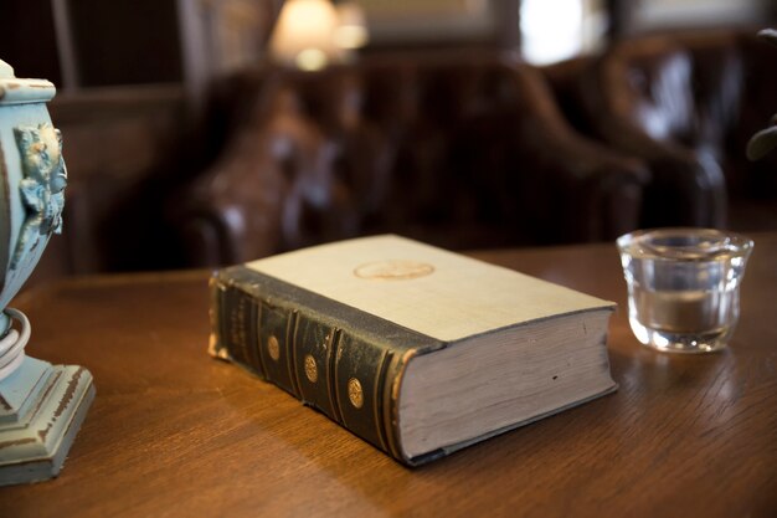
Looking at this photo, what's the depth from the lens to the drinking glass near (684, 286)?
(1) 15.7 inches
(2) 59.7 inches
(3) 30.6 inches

3

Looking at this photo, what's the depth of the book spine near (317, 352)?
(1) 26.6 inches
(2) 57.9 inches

1

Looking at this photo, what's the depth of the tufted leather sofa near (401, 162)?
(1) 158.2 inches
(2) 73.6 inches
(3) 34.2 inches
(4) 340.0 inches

2

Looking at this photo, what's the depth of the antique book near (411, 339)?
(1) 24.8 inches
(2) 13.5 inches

1

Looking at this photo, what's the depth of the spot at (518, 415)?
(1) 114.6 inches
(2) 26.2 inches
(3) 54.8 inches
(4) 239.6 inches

2

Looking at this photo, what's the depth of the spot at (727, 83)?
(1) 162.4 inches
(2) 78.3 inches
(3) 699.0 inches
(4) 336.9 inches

2

